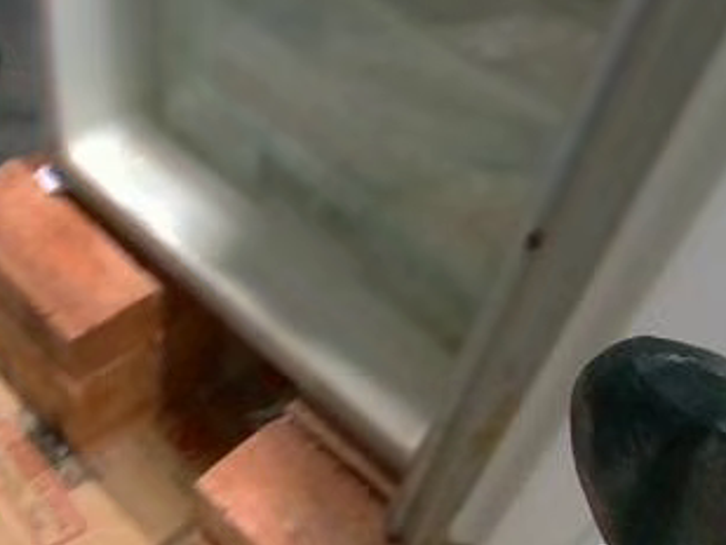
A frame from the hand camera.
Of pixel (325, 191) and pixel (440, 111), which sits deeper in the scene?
pixel (325, 191)
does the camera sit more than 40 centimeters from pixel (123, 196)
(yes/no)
yes
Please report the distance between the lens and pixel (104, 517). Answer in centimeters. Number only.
82.4
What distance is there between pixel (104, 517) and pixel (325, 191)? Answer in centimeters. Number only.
36.2
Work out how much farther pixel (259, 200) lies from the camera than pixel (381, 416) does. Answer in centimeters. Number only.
10.8
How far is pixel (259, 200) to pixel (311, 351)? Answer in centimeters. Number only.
14.6
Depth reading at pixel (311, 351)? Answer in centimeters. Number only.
68.8
